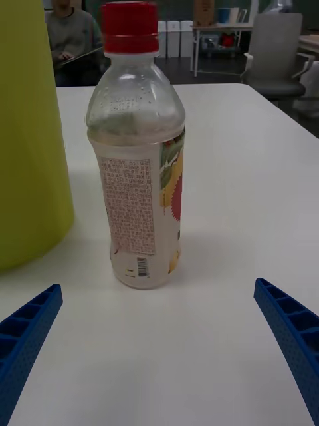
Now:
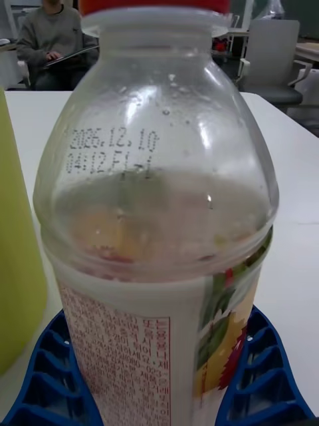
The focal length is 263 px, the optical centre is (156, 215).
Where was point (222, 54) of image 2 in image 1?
[230, 50]
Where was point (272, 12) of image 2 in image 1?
[279, 5]
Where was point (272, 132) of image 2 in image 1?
[252, 114]
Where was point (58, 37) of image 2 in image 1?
[70, 38]
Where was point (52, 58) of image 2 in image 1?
[65, 58]
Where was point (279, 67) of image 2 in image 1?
[282, 60]
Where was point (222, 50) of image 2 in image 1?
[230, 46]
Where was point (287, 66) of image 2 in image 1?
[290, 59]
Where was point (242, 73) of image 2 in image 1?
[246, 67]
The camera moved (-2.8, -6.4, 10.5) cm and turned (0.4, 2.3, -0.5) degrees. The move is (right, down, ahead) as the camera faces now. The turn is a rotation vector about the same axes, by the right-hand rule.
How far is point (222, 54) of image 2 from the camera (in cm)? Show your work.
Match in image 1: (230, 50)
Lens distortion: small
Corrected for the turn = (230, 50) rotated by (-0.4, -2.3, 0.5) degrees = (220, 55)
Disparity in x = 220 - 222 = -2 px, too small to triangulate
Depth by eye ≈ 472.2 cm
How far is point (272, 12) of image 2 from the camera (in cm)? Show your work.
Match in image 1: (279, 5)
Lens distortion: small
Corrected for the turn = (279, 5) rotated by (-0.4, -2.3, 0.5) degrees = (268, 13)
Disparity in x = 268 - 272 = -4 px, too small to triangulate
Depth by eye ≈ 380.8 cm
